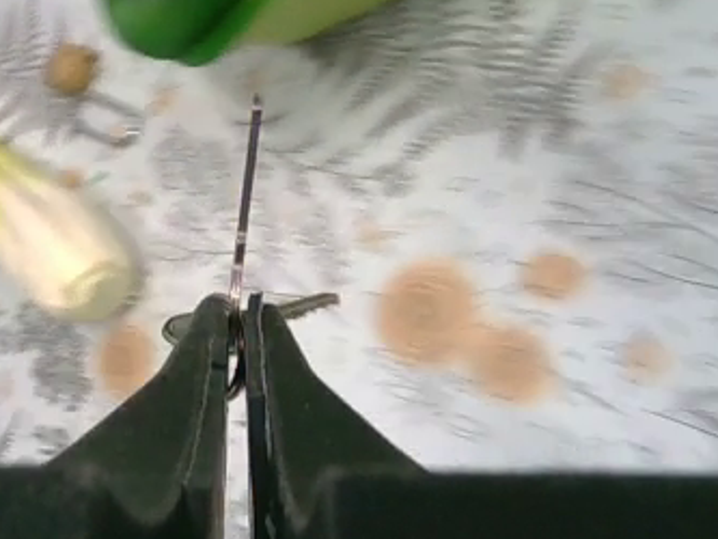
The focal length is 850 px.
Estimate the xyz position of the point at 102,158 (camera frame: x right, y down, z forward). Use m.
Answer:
(-0.148, -0.064, 0.472)

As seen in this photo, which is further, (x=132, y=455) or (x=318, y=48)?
(x=318, y=48)

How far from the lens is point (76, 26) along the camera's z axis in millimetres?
501

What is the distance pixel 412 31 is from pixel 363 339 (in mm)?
142

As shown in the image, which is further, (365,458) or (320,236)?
(320,236)

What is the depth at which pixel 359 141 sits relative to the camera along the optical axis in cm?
39.4

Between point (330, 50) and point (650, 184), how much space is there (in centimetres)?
16.2

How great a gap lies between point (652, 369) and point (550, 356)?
0.119 feet

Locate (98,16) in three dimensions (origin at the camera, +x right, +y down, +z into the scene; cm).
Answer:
(-15.8, -15.4, 49.2)

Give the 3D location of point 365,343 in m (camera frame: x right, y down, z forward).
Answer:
(0.002, 0.032, 0.379)

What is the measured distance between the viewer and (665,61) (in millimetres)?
336

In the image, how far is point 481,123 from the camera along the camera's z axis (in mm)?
368

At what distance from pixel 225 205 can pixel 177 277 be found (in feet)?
0.148

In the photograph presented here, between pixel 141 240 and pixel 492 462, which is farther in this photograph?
pixel 141 240

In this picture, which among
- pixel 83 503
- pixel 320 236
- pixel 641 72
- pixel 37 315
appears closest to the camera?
pixel 83 503

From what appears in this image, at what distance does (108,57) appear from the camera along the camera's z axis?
48.3cm

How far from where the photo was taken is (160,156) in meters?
0.452

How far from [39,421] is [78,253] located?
11.3 cm

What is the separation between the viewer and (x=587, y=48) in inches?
13.82

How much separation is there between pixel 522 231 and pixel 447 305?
4.3 cm

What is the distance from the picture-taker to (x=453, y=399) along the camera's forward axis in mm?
356

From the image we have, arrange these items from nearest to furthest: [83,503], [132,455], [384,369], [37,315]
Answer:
[83,503], [132,455], [384,369], [37,315]

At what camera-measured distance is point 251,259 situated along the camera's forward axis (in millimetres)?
414
